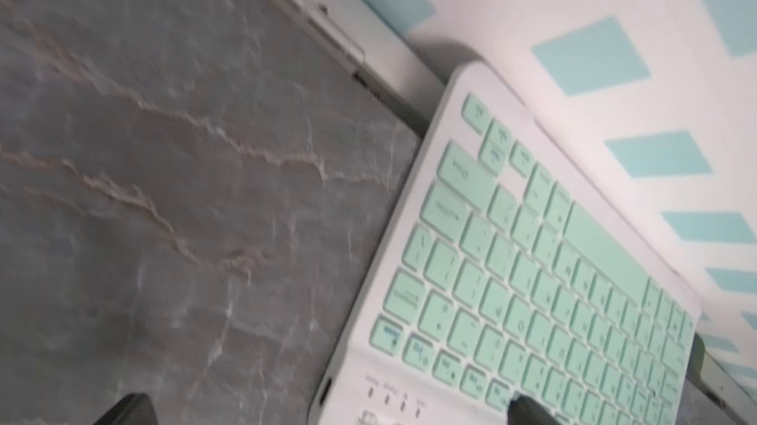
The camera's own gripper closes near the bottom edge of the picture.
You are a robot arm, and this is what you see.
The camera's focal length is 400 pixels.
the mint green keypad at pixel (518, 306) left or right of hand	Right
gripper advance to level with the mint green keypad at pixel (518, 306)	79mm
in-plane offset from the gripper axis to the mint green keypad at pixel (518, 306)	Right by 88mm; down by 38mm
